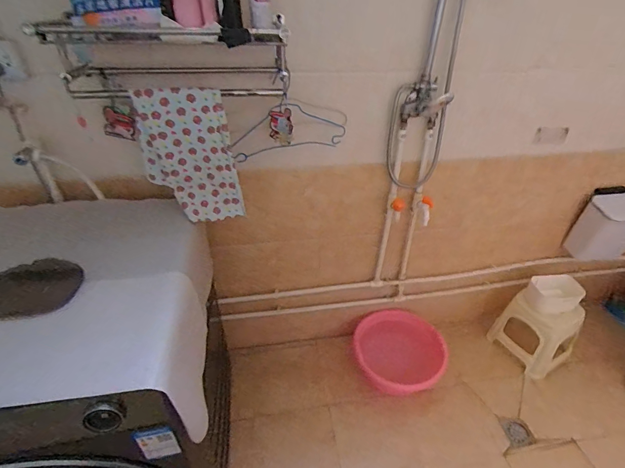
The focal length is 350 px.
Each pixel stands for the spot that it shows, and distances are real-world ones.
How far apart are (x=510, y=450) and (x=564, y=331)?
1.640 ft

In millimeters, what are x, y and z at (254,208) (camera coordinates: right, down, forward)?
(-197, -87, 1232)

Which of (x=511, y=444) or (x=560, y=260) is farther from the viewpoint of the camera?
(x=560, y=260)

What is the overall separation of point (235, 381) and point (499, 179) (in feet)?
4.179

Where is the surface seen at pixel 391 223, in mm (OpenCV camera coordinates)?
(299, -39, 1298)

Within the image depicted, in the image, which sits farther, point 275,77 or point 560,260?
point 560,260

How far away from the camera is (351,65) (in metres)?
0.994

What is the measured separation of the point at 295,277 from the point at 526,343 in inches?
39.59

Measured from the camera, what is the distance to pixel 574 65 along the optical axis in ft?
3.586

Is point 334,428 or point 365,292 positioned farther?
point 365,292

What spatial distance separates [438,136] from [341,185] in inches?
13.62

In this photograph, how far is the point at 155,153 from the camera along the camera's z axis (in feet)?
3.052

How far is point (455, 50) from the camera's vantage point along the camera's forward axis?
97.8 cm

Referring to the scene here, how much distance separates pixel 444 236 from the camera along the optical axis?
1.359 m

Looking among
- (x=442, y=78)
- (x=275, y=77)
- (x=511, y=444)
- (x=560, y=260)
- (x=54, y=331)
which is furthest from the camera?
(x=560, y=260)

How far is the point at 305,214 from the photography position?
1268 millimetres

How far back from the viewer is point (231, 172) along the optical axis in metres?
0.965

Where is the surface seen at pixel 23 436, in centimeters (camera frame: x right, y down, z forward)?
(-45.3, 32.0, 57.8)

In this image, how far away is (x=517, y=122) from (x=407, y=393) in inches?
42.69

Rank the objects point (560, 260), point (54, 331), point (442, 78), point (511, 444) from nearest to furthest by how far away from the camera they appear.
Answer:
point (54, 331) → point (442, 78) → point (511, 444) → point (560, 260)

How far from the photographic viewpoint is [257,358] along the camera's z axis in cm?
148.5

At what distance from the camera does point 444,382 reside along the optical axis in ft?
4.675

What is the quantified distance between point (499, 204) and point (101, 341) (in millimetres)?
1363
